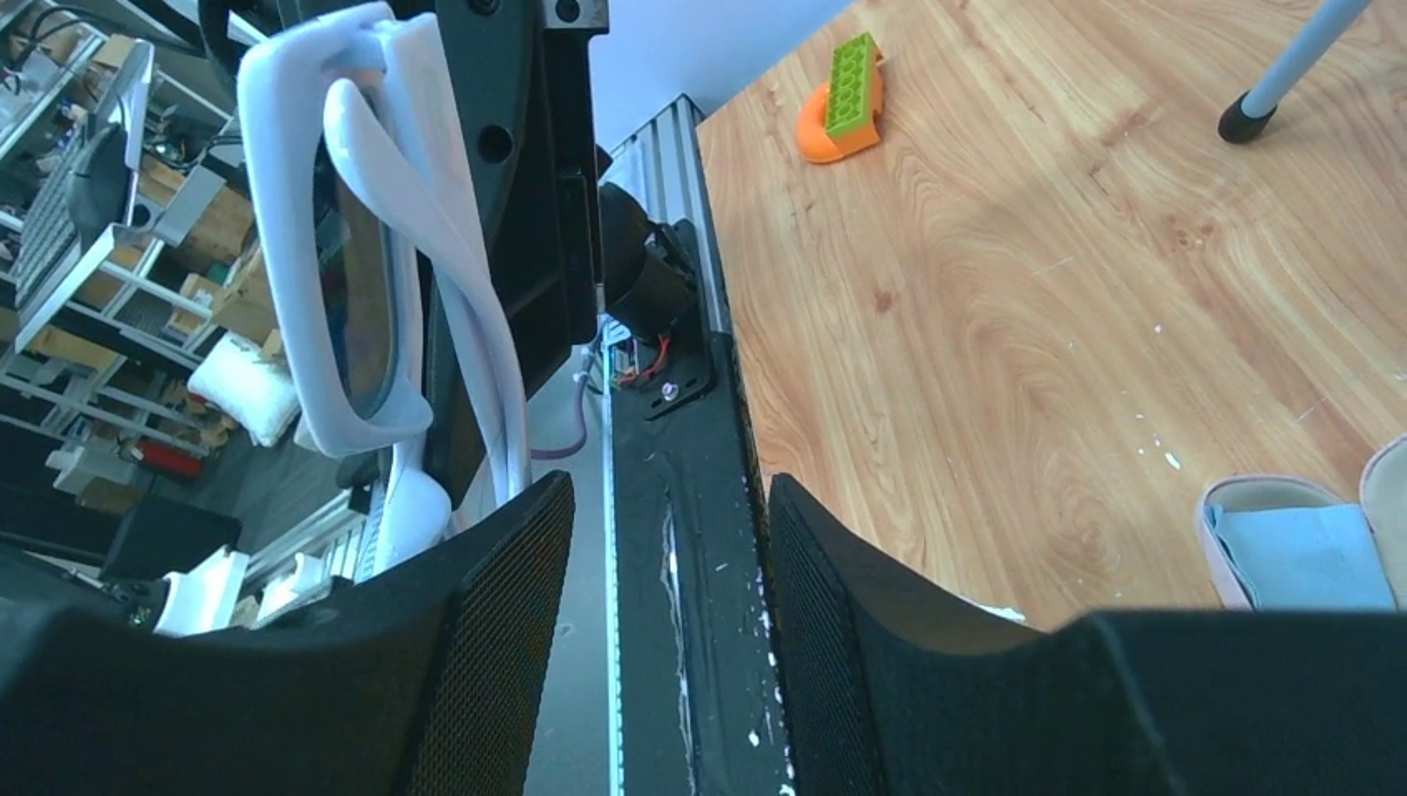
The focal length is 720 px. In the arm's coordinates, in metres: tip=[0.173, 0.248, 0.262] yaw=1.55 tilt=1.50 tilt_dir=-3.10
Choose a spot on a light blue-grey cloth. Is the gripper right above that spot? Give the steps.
Light blue-grey cloth: pixel (1301, 551)
Spot straight below the gripper: (668, 487)
Gap right in the picture ~ 0.115 m
Gap up in the picture ~ 0.033 m (measured parallel to the ground, though from here the point appears below the landing spot)
Picture right, in the arm's axes = (cos(yaw), sin(yaw)) = (cos(1.55), sin(1.55)) = (0.021, 1.000)
Picture up, in the arm's axes = (-sin(yaw), cos(yaw)) = (-1.000, 0.021)
Move = gap right * picture right + gap up * picture up = 0.115 * (0.021, 1.000) + 0.033 * (-1.000, 0.021) = (-0.031, 0.116) m
New position = tip + move = (0.173, 0.248) + (-0.031, 0.116) = (0.142, 0.364) m
Length of the move = sqrt((-0.031)**2 + 0.116**2) = 0.120 m
Lined up (within 0.02 m)? 0.120 >= 0.02, so no
